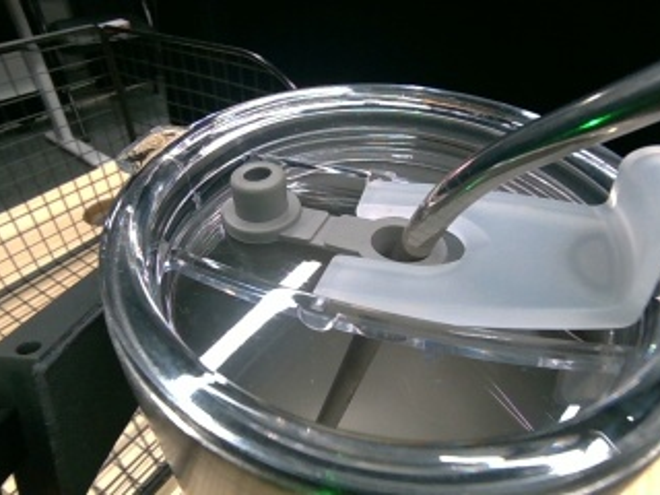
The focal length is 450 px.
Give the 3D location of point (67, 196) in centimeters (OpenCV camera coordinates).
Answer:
(-25.8, -5.0, 44.0)

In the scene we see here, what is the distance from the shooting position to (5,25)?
1687mm

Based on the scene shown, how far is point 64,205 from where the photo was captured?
1.380ft

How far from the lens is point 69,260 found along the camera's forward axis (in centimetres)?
36.1

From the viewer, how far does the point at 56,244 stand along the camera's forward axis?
0.385 metres

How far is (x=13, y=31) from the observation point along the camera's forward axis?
1711 mm

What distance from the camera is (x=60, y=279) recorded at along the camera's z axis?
1.130 ft

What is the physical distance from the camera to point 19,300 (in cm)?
32.8

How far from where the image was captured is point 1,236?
0.393 meters

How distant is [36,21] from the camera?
1.844m
